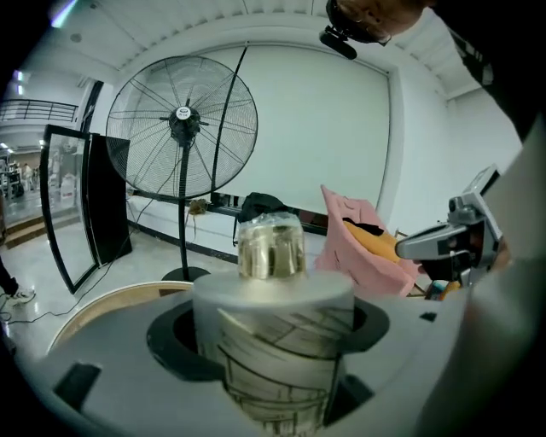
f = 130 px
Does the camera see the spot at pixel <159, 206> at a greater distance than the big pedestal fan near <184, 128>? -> Yes
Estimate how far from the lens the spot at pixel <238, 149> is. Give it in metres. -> 0.611 m
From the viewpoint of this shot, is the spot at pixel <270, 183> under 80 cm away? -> No
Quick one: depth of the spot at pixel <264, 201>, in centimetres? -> 109.9 cm
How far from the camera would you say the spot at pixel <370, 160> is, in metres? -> 1.031 m
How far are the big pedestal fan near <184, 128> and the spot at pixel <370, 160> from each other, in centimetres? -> 151.5 cm
